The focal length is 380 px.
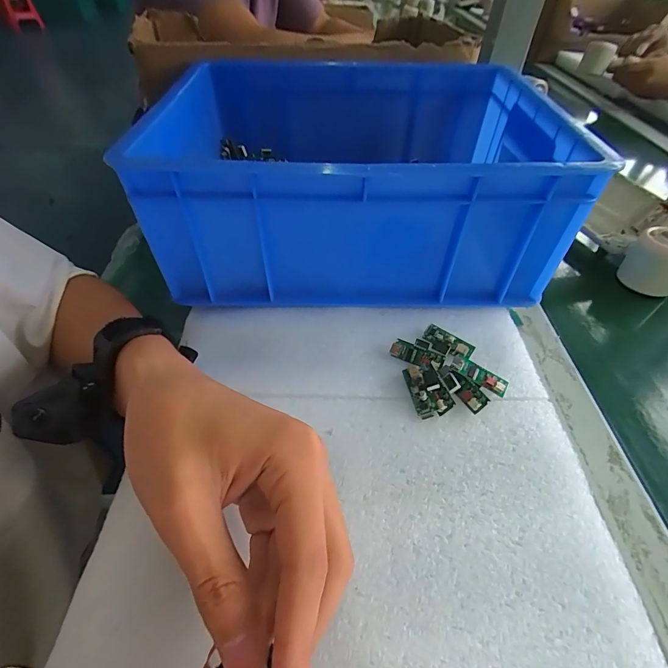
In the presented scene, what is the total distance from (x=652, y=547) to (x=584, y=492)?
63 millimetres

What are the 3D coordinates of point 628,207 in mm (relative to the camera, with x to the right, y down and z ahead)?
(329, -141, 421)

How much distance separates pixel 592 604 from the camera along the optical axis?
0.595ft

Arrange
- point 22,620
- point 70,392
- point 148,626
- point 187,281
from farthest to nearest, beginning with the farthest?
point 187,281 → point 22,620 → point 70,392 → point 148,626

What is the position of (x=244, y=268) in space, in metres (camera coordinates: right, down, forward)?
(-0.073, -0.053, 0.306)

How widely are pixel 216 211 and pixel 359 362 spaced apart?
5.86 inches

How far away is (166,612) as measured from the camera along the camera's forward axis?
0.567 ft

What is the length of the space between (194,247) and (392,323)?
6.54 inches

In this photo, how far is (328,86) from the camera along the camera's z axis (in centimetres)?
40.7

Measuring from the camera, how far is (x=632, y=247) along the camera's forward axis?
0.404 metres

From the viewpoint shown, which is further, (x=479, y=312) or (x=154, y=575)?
(x=479, y=312)

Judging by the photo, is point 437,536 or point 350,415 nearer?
point 437,536

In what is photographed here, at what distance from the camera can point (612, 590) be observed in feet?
0.608

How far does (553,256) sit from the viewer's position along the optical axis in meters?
0.295

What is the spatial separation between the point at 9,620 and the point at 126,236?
3.298 ft

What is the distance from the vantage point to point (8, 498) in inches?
8.55

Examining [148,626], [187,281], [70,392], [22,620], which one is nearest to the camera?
[148,626]

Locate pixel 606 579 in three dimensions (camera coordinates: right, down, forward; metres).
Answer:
(0.137, 0.123, 0.188)

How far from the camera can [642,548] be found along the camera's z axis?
229mm

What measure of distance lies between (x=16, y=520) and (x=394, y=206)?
0.305 m

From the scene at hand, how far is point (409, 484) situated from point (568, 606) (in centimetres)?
9.0

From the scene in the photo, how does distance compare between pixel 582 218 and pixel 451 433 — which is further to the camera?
pixel 582 218

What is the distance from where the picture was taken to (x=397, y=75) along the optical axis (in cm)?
40.6
